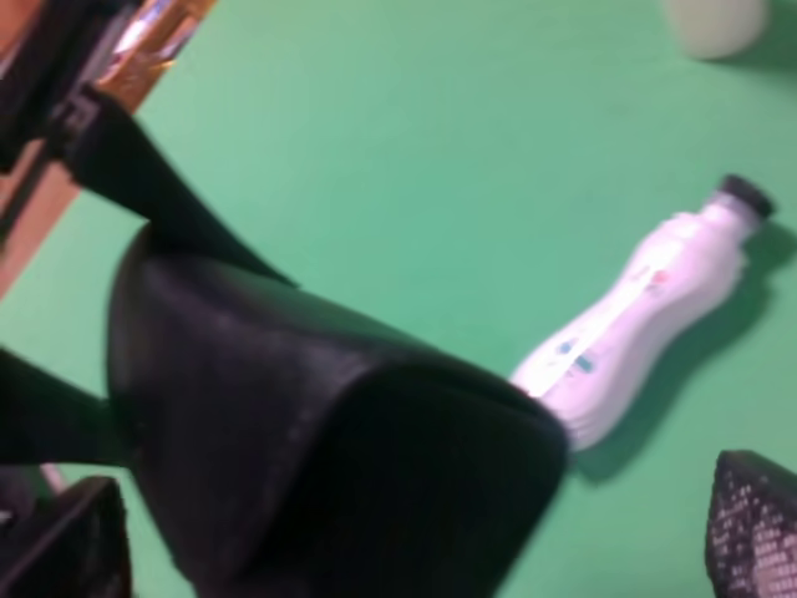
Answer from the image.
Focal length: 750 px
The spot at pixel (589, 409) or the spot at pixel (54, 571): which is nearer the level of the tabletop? the spot at pixel (589, 409)
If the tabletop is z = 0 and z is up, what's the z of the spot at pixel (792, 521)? 22.9cm
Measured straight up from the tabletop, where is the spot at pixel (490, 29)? 0.0cm
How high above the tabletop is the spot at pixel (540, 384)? 3.7cm
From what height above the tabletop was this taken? 32.9cm
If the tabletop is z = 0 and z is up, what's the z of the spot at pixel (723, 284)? 2.5cm
